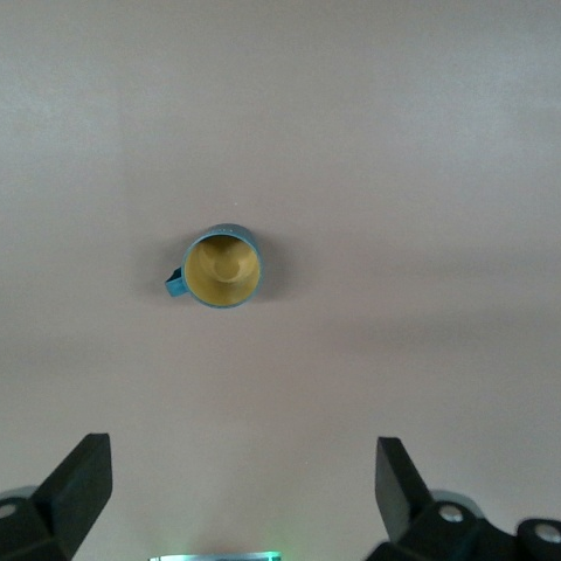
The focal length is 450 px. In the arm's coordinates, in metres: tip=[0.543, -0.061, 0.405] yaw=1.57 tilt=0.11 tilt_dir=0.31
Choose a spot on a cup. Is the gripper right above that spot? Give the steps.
Cup: pixel (221, 269)
Spot straight below the gripper: (253, 257)
Gap right in the picture ≈ -0.041 m
Gap up in the picture ≈ -0.014 m
Picture right, in the arm's axes = (cos(yaw), sin(yaw)) = (cos(1.57), sin(1.57)) = (0.001, 1.000)
Picture up, in the arm's axes = (-sin(yaw), cos(yaw)) = (-1.000, 0.001)
Move = gap right × picture right + gap up × picture up = -0.041 × (0.001, 1.000) + (-0.014) × (-1.000, 0.001) = (0.014, -0.041) m
Target = tip + move = (0.543, -0.061) + (0.014, -0.041) = (0.557, -0.102) m
Distance to move = √(0.014² + (-0.041)²) = 0.043 m
Lined up (within 0.02 m)? 0.043 ≥ 0.02, so no
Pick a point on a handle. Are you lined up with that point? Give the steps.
Handle: pixel (174, 285)
Spot straight below the gripper: (253, 257)
Gap right in the picture ≈ -0.085 m
Gap up in the picture ≈ -0.016 m
Picture right, in the arm's axes = (cos(yaw), sin(yaw)) = (cos(1.57), sin(1.57)) = (0.001, 1.000)
Picture up, in the arm's axes = (-sin(yaw), cos(yaw)) = (-1.000, 0.001)
Move = gap right × picture right + gap up × picture up = -0.085 × (0.001, 1.000) + (-0.016) × (-1.000, 0.001) = (0.016, -0.085) m
Target = tip + move = (0.543, -0.061) + (0.016, -0.085) = (0.559, -0.146) m
Distance to move = √(0.016² + (-0.085)²) = 0.086 m
Lined up (within 0.02 m)? 0.086 ≥ 0.02, so no
